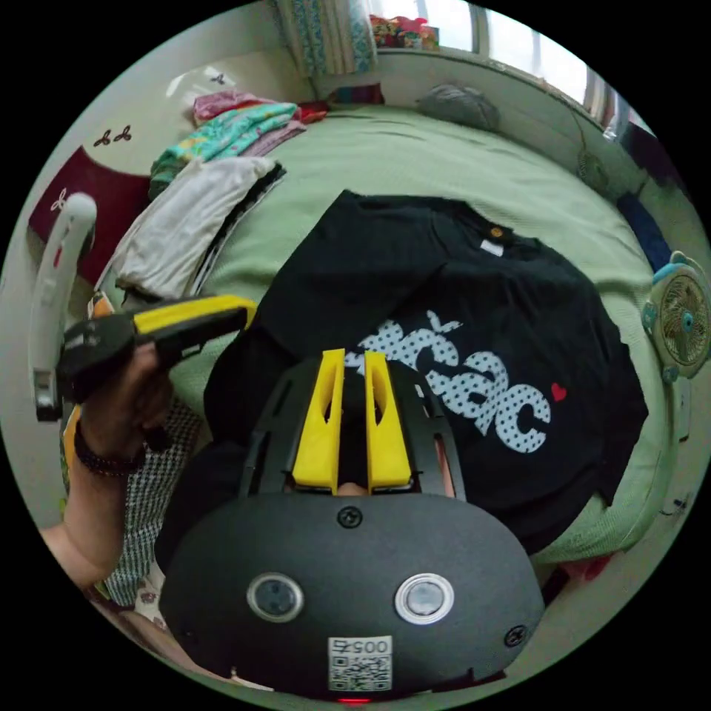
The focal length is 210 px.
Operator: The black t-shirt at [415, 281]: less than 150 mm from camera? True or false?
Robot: False.
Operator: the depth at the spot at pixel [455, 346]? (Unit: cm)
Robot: 21 cm.
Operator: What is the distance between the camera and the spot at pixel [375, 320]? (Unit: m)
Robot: 0.23 m.
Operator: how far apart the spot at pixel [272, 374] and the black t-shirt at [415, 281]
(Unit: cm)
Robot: 20 cm.
